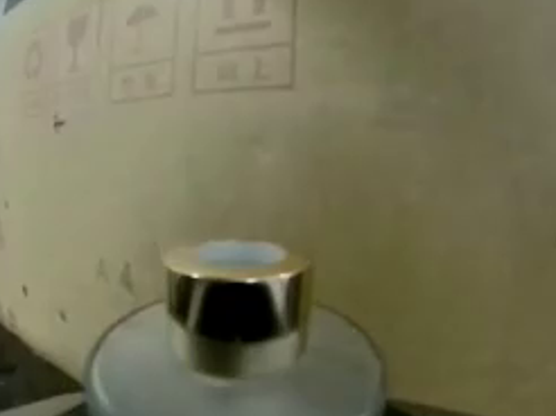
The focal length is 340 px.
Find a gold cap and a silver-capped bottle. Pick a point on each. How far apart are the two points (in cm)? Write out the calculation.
Gold cap: at (238, 299), depth ≈ 5.7 cm
Silver-capped bottle: at (267, 371), depth ≈ 5.9 cm
Gap in the image plane ≈ 1.5 cm
Depth gap = 5.9 − 5.7 = 0.2 cm
Total distance = √(gap in the image plane² + depth gap²) = √(1.5² + 0.2²) = 1.5 cm
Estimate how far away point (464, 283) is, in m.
0.11
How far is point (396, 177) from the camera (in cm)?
11.8
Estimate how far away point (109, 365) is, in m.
0.07
